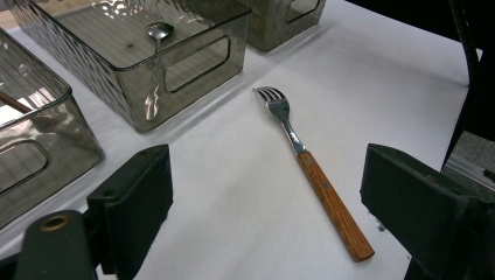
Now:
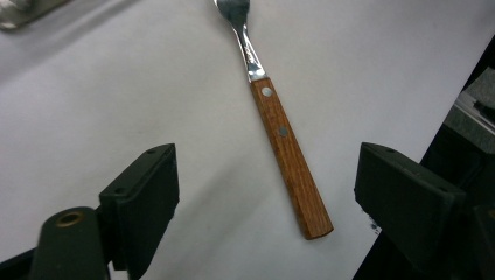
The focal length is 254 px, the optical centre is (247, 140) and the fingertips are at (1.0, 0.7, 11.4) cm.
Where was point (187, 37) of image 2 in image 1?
[250, 129]
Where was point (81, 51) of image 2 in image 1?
[185, 142]
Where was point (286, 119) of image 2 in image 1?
[326, 177]
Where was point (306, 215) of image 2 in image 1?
[352, 242]
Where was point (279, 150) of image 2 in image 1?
[325, 198]
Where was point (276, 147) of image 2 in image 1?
[322, 196]
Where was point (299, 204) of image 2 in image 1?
[346, 235]
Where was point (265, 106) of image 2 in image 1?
[310, 170]
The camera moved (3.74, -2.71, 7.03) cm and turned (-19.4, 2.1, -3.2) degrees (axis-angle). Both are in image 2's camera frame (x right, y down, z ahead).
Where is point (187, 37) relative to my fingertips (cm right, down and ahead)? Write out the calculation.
Same point in image 1: (250, 129)
Lens distortion: small
Without the rotation = (250, 129) rotated by (19.4, -2.1, 3.2) degrees = (244, 38)
Parallax in x = 244 - 187 = 57 px
Pixels from centre = 244 - 247 = -3 px
Depth = (focal length * move right - pixels from centre * move ahead) / parallax = (254 * 3.74 - (-3) * 7.03) / 57 = (949.96 - (-21.09)) / 57 = 971.05 / 57 = 17.0 cm
Right of the camera = (x - centre x) * depth / focal length = (187 - 247) * 17.0 / 254 = -4.0 cm
Down from the camera = (y - centre y) * depth / focal length = (37 - 140) * 17.0 / 254 = -6.9 cm
Offset = (right, down, depth) - fingertips = (-4.0, -6.9, 17.0) - (1.0, 0.7, 11.4) = (-5.0, -7.6, 5.6) cm
Would closing now pinch that exact spot? no
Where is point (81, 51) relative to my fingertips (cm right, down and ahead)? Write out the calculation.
Same point in image 1: (185, 142)
Lens distortion: small
Without the rotation = (185, 142) rotated by (19.4, -2.1, 3.2) degrees = (173, 48)
Parallax in x = 173 - 81 = 92 px
Pixels from centre = 173 - 247 = -74 px
Depth = (focal length * move right - pixels from centre * move ahead) / parallax = (254 * 3.74 - (-74) * 7.03) / 92 = (949.96 - (-520.22)) / 92 = 1470.18 / 92 = 16.0 cm
Right of the camera = (x - centre x) * depth / focal length = (81 - 247) * 16.0 / 254 = -10.5 cm
Down from the camera = (y - centre y) * depth / focal length = (51 - 140) * 16.0 / 254 = -5.6 cm
Offset = (right, down, depth) - fingertips = (-10.5, -5.6, 16.0) - (1.0, 0.7, 11.4) = (-11.5, -6.3, 4.6) cm
Would closing now pinch that exact spot? no
